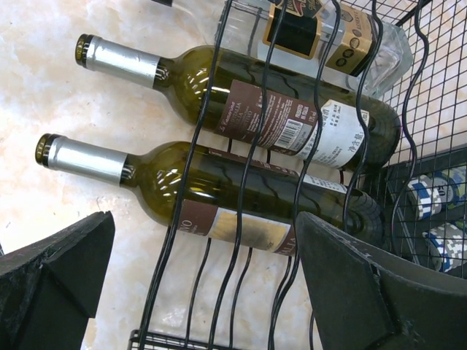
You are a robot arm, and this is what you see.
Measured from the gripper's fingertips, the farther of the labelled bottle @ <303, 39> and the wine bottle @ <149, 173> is the labelled bottle.
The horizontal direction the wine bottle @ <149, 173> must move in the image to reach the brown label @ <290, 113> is right.
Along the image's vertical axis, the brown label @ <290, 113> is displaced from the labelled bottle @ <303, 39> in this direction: down.
